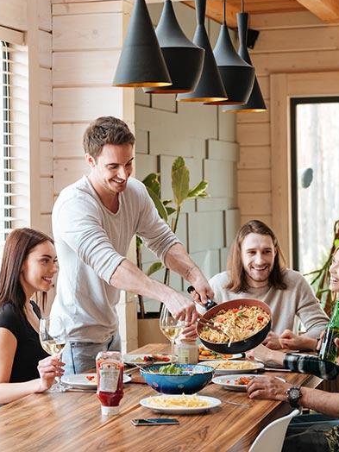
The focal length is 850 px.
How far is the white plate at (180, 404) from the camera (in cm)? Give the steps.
Edge pixels: (140, 404), (221, 403)
Actual size ≈ 23.1 cm
Size in the image = √((221 - 140)² + (404 - 403)²) = 81 px
Distance from the camera = focal length · actual size / size in the image = 850 · 23.1 / 81 = 242.4 cm
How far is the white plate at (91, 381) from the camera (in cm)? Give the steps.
Edge pixels: (61, 381), (131, 380)
Actual size ≈ 22.9 cm
Size in the image = √((131 - 61)² + (381 - 380)²) = 70 px
Distance from the camera = focal length · actual size / size in the image = 850 · 22.9 / 70 = 278.1 cm
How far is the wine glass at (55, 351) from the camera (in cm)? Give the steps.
Edge pixels: (47, 317), (63, 391)
Actual size ≈ 22.6 cm
Size in the image = √((63 - 47)² + (391 - 317)²) = 76 px
Distance from the camera = focal length · actual size / size in the image = 850 · 22.6 / 76 = 252.8 cm
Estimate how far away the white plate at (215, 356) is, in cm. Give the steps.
Edge pixels: (198, 353), (244, 353)
Actual size ≈ 18.0 cm
Size in the image = 244 - 198 = 46 px
Distance from the camera = focal length · actual size / size in the image = 850 · 18.0 / 46 = 332.6 cm
